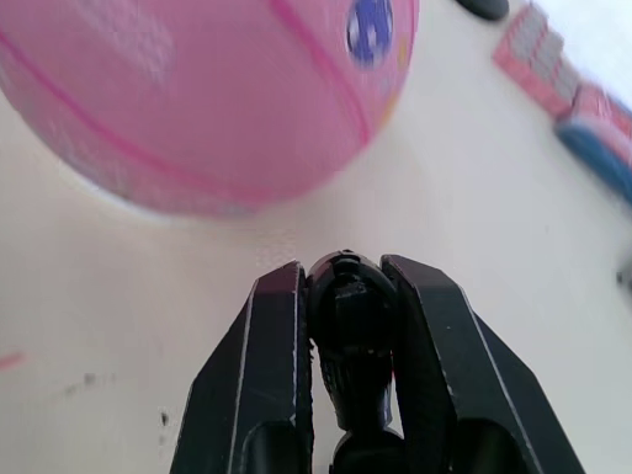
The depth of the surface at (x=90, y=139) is 154 mm.
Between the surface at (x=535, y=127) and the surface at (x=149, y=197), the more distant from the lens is the surface at (x=535, y=127).
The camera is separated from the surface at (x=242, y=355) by 69 mm.
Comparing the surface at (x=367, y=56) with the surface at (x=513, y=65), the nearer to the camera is the surface at (x=367, y=56).
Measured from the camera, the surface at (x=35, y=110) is 151 mm away.
